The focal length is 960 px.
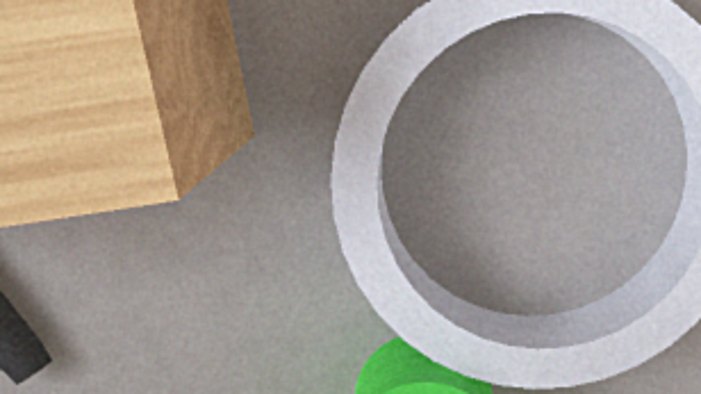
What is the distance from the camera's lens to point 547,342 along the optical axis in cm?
22.1

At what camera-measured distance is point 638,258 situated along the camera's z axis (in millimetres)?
236

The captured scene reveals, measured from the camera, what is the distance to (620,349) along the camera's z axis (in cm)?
21.6

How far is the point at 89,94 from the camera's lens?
16.0 cm

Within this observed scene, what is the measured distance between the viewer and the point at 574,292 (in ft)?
0.79

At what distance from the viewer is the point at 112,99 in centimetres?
16.0

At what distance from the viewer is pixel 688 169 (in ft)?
0.75

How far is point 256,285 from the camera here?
0.24 metres

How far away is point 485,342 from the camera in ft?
0.72
